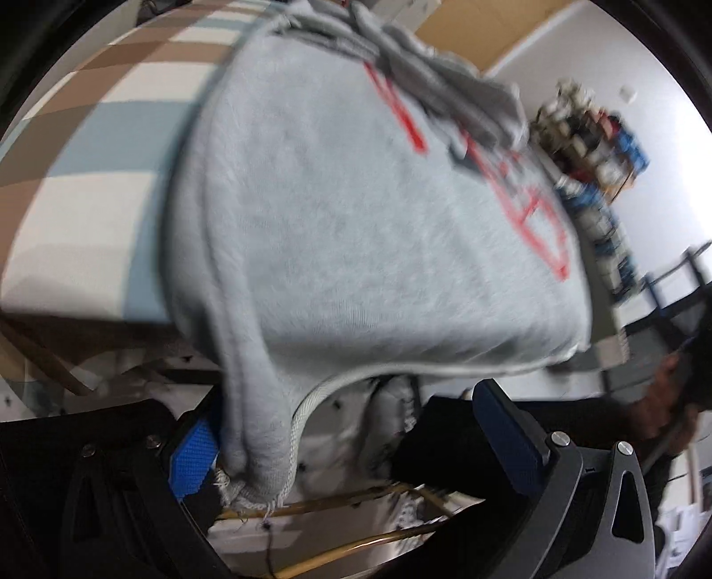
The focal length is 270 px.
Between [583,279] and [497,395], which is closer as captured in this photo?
[497,395]

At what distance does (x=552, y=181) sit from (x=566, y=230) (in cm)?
11.0

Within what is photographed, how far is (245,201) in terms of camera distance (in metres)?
0.091

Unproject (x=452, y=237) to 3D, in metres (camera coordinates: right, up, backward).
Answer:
(0.054, 0.038, -0.146)

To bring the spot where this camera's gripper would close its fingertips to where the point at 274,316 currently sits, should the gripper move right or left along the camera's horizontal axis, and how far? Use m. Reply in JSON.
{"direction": "left", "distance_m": 0.027}

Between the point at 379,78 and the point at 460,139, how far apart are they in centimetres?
10.6

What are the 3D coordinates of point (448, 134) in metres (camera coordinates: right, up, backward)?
(0.088, 0.164, -0.218)

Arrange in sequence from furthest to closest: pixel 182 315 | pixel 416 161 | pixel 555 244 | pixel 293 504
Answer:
pixel 293 504 > pixel 555 244 > pixel 416 161 > pixel 182 315

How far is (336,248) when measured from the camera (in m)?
0.104

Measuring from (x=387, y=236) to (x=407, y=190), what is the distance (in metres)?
0.042

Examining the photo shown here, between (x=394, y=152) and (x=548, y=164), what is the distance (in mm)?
470

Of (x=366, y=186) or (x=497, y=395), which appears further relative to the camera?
(x=366, y=186)

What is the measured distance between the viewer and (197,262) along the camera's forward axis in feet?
0.232

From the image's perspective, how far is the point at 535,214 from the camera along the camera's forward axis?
0.870 ft

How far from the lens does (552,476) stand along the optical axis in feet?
0.150

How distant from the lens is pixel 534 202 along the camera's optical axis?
0.935ft

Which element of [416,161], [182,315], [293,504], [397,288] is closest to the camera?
[182,315]

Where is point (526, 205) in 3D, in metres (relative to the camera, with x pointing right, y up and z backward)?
(0.193, 0.112, -0.255)

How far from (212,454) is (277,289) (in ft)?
0.202

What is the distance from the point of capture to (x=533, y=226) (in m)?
0.240

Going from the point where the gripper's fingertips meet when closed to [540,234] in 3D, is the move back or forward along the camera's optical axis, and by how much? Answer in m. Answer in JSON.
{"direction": "forward", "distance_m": 0.115}

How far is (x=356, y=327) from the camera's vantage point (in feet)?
0.321

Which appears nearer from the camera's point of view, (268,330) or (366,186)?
(268,330)

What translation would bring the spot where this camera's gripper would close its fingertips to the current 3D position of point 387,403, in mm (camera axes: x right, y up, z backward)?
(57, -155, -363)

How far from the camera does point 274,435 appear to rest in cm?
7.5

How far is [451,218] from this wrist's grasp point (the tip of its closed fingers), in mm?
106

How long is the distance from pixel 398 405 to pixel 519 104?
518 mm
